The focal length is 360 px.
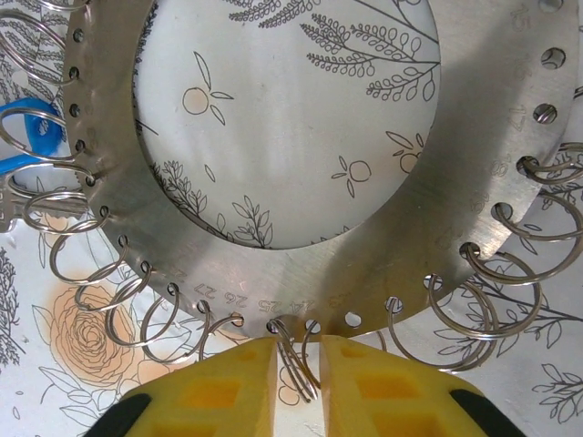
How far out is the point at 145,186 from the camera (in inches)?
4.35

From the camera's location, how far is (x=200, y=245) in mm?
108

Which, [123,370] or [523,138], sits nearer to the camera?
[523,138]

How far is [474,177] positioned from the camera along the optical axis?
8.4cm

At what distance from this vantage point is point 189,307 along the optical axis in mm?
112

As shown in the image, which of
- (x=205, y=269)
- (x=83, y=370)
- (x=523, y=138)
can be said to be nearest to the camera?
(x=523, y=138)

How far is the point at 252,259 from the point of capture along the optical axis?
0.339 ft

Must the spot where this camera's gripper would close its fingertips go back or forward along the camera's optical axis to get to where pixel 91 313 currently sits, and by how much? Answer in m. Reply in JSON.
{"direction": "forward", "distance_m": 0.032}

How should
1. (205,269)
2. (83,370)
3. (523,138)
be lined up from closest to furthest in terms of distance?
1. (523,138)
2. (205,269)
3. (83,370)

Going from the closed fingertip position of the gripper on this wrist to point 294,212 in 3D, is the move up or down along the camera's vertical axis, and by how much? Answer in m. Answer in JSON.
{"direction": "up", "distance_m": 0.037}

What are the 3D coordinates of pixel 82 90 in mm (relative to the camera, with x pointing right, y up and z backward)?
(-68, 41, -113)

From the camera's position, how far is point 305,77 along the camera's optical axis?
9.5 centimetres

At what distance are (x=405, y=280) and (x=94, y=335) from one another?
10.9cm

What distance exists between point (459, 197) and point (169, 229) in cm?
8.3

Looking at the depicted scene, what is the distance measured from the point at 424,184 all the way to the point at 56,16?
126 millimetres

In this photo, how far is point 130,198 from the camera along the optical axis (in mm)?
112

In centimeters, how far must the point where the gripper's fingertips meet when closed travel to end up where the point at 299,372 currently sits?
1.6

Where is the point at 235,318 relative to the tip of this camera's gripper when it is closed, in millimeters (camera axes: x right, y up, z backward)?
(-19, 5, -14)

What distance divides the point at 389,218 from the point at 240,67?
0.191ft

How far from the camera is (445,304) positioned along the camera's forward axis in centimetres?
9.2

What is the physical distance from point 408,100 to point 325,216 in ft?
0.119

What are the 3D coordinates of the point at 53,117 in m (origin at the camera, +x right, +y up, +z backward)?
(-0.080, 0.033, -0.117)

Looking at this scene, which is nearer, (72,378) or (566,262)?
(566,262)

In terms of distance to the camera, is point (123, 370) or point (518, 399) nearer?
point (518, 399)

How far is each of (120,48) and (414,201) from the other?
9.8 centimetres

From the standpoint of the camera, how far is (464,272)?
87 mm

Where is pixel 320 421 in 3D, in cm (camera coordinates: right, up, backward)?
(0.8, -6.1, -10.6)
